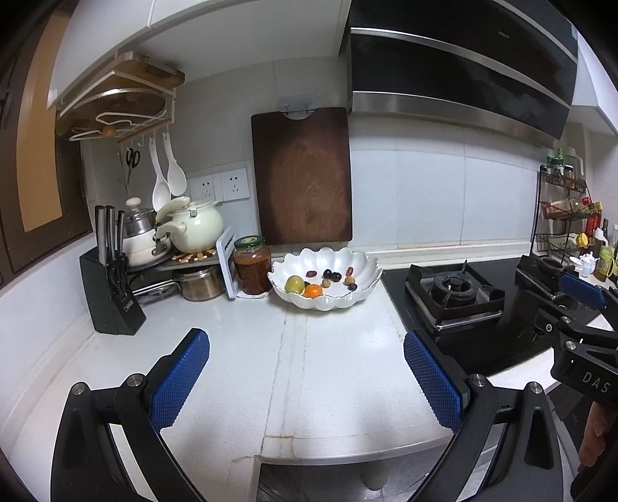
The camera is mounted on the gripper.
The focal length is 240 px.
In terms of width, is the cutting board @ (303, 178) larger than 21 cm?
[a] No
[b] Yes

b

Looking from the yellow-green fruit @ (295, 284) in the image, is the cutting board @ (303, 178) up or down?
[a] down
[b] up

b

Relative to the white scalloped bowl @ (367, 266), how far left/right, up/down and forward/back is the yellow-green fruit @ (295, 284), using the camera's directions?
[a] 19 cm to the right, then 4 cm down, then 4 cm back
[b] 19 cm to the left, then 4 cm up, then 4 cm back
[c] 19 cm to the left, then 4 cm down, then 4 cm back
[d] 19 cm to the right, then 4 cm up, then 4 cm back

c

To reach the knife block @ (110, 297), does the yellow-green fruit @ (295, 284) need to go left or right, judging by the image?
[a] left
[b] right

a

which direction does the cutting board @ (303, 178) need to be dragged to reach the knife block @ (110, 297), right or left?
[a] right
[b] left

b

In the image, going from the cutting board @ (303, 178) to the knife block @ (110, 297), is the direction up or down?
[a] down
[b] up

a

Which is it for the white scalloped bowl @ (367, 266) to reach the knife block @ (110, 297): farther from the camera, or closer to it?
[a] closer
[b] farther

a

